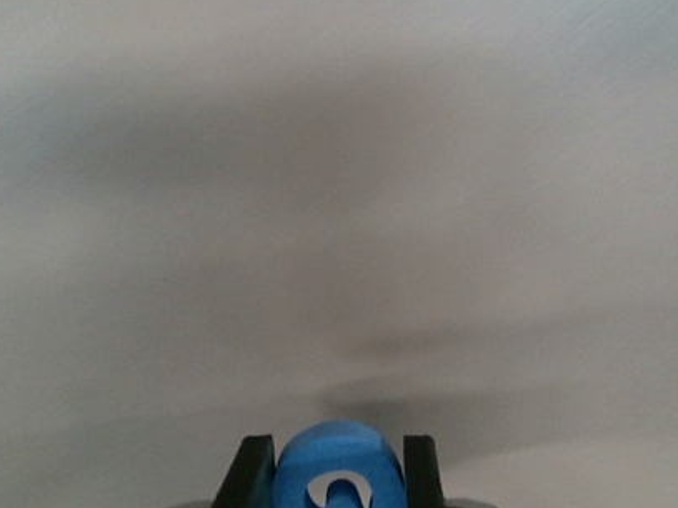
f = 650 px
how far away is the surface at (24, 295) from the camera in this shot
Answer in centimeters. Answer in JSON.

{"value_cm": 17.2}

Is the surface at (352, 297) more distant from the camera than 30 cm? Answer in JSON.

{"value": false}

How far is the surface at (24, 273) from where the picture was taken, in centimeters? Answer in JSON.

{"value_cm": 17.0}

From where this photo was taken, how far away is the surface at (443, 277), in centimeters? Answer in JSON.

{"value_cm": 16.1}

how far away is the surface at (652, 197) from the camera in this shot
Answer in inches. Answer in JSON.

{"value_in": 5.9}

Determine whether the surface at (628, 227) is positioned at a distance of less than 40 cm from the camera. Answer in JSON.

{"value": true}

